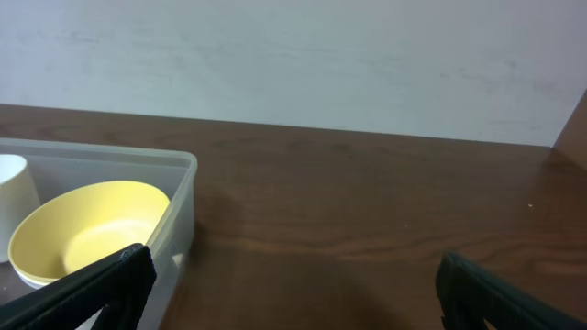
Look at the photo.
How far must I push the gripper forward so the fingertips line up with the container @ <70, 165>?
About 0.194 meters along the axis.
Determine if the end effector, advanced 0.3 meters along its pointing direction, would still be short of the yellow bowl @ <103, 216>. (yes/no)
No
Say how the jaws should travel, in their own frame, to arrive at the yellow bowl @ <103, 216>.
Go 0.184 meters left, 0.095 meters down and 0.168 meters forward.
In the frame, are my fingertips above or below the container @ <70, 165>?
In the frame, the fingertips are below the container @ <70, 165>.
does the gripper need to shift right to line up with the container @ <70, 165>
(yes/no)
No
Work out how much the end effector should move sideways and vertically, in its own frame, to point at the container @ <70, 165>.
To line the gripper up with the container @ <70, 165> in its own frame, it should move 0.222 meters left and 0.053 meters down.
